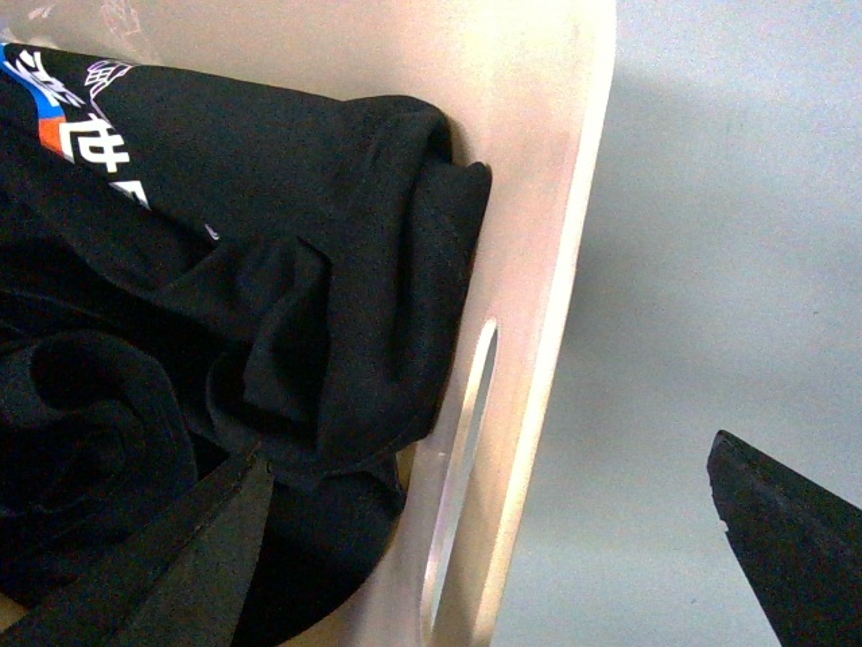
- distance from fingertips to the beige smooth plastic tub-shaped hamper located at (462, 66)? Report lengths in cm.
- 13.0 centimeters
